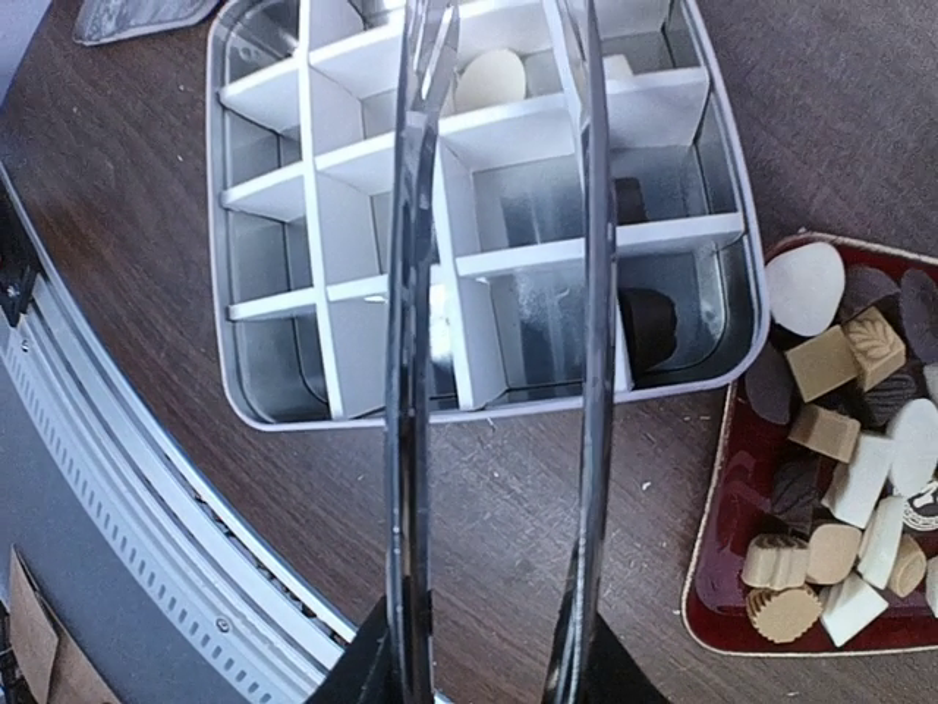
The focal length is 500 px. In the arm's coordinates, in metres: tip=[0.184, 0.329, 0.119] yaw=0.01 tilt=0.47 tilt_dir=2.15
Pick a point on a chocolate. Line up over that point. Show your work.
Chocolate: pixel (843, 484)
Spot straight below the gripper: (553, 476)
Error right in the image ≈ 0.116 m
Error up in the image ≈ 0.000 m
Image right, in the arm's axes = (cos(yaw), sin(yaw)) = (cos(0.01), sin(0.01)) = (1.000, 0.010)
Image up, in the arm's axes = (-sin(yaw), cos(yaw)) = (-0.010, 1.000)
Move = error right × image right + error up × image up = 0.116 × (1.000, 0.010) + 0.000 × (-0.010, 1.000) = (0.116, 0.001) m
Goal = tip + move = (0.184, 0.329) + (0.116, 0.001) = (0.300, 0.330) m
Distance to move = √(0.116² + 0.001²) = 0.116 m
Lined up before the move (within 0.02 m)? 0.116 ≥ 0.02, so no
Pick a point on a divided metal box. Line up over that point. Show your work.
Divided metal box: pixel (249, 191)
Spot straight below the gripper: (553, 476)
Error right in the image ≈ -0.102 m
Error up in the image ≈ 0.113 m
Image right, in the arm's axes = (cos(yaw), sin(yaw)) = (cos(0.01), sin(0.01)) = (1.000, 0.010)
Image up, in the arm's axes = (-sin(yaw), cos(yaw)) = (-0.010, 1.000)
Move = error right × image right + error up × image up = -0.102 × (1.000, 0.010) + 0.113 × (-0.010, 1.000) = (-0.103, 0.112) m
Goal = tip + move = (0.184, 0.329) + (-0.103, 0.112) = (0.081, 0.441) m
Distance to move = √((-0.103)² + 0.112²) = 0.152 m
Lined up before the move (within 0.02 m)? 0.152 ≥ 0.02, so no
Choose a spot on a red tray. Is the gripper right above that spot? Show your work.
Red tray: pixel (715, 580)
Spot straight below the gripper: (553, 476)
Error right in the image ≈ 0.071 m
Error up in the image ≈ -0.045 m
Image right, in the arm's axes = (cos(yaw), sin(yaw)) = (cos(0.01), sin(0.01)) = (1.000, 0.010)
Image up, in the arm's axes = (-sin(yaw), cos(yaw)) = (-0.010, 1.000)
Move = error right × image right + error up × image up = 0.071 × (1.000, 0.010) + (-0.045) × (-0.010, 1.000) = (0.071, -0.044) m
Goal = tip + move = (0.184, 0.329) + (0.071, -0.044) = (0.255, 0.285) m
Distance to move = √(0.071² + (-0.044)²) = 0.084 m
Lined up (within 0.02 m)? 0.084 ≥ 0.02, so no
